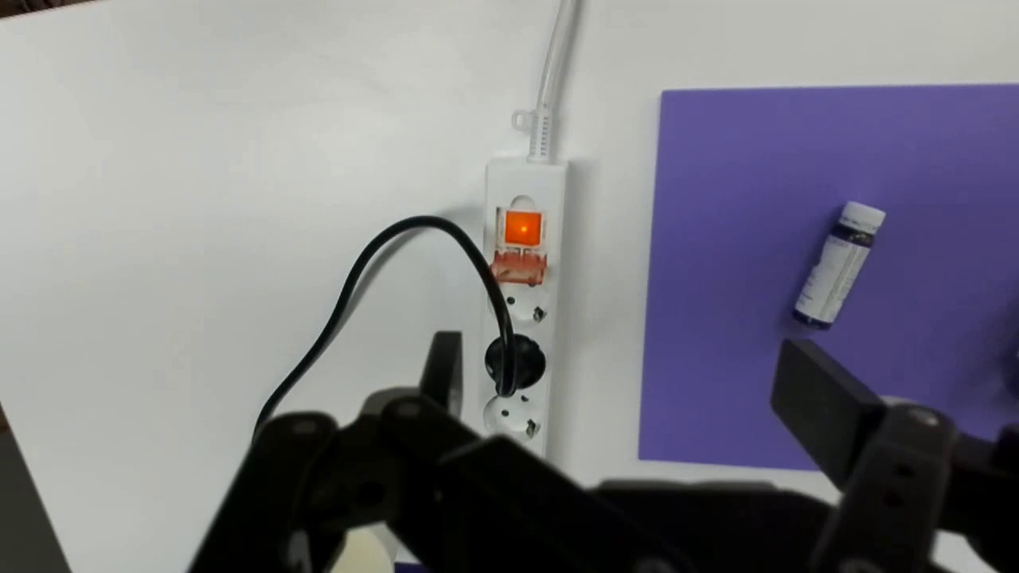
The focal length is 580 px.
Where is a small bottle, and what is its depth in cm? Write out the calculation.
Location: (832, 274)
Edges: (808, 323), (867, 205)
Size in the image = √((867 − 808)² + (323 − 205)²) = 132 px
Real size ≈ 7.8 cm
Depth = focal length × real size / size in the image = 580 × 7.8 / 132 = 34.3 cm
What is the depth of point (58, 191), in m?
0.426
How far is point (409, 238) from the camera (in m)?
0.404
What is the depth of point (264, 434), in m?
0.106
